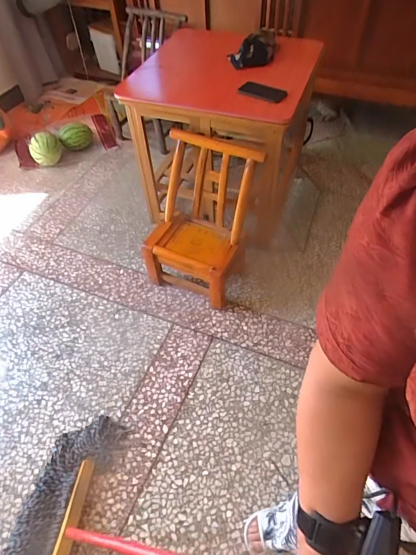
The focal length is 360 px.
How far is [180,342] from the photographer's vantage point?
1.36 m

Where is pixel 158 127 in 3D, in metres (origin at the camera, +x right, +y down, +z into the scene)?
(-0.251, -0.760, 1.831)

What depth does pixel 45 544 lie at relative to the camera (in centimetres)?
97.4

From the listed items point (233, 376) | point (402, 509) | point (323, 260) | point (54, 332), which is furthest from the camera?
point (323, 260)

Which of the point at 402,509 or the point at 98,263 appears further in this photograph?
the point at 98,263

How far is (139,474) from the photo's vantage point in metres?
1.10

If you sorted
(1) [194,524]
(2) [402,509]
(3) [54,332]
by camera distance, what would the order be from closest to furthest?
(2) [402,509] → (1) [194,524] → (3) [54,332]

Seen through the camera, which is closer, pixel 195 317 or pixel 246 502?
pixel 246 502

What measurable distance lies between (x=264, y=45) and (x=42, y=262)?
125.8 cm

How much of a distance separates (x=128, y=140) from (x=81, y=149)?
30.0cm

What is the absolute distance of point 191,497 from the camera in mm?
1059

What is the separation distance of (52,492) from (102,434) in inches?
7.82

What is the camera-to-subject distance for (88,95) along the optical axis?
7.946 ft

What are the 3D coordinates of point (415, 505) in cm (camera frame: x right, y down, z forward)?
(20.9, 23.0, 36.4)

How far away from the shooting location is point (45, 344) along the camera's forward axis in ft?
4.49

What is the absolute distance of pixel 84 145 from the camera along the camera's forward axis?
85.82 inches

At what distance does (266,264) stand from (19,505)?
1.19 meters

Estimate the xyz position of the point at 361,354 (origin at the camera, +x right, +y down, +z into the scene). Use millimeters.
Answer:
(121, 61, 285)

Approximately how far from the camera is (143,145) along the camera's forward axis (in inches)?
65.54

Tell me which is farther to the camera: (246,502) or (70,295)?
(70,295)

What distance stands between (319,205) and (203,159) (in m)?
0.73

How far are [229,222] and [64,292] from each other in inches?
33.35

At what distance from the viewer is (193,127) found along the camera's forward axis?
4.105 feet
